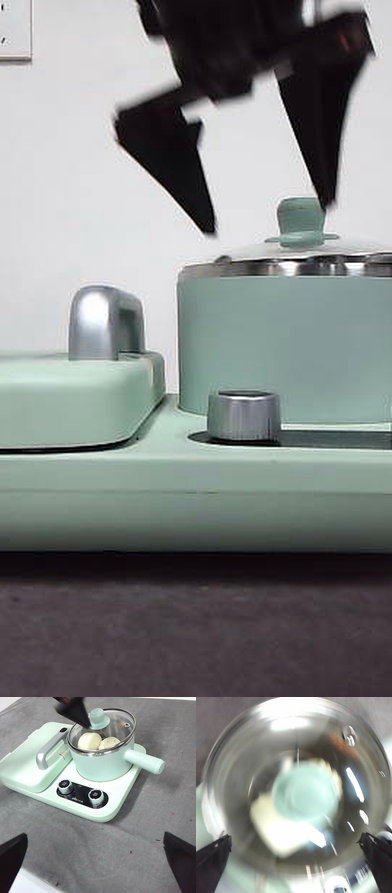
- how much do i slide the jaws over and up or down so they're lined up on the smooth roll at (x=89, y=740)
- 12mm left and 33mm up, then it's aligned.
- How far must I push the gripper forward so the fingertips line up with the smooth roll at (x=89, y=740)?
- Roughly 345mm ahead of the tips.
